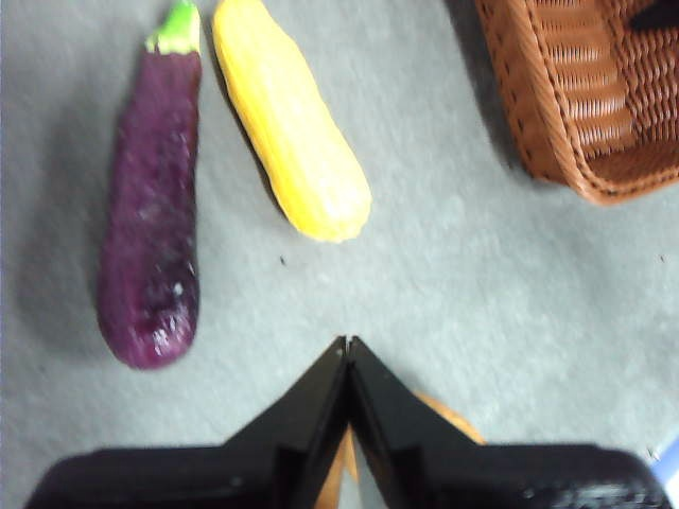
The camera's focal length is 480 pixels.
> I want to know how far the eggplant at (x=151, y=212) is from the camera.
20.5cm
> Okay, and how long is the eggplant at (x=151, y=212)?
15.3cm
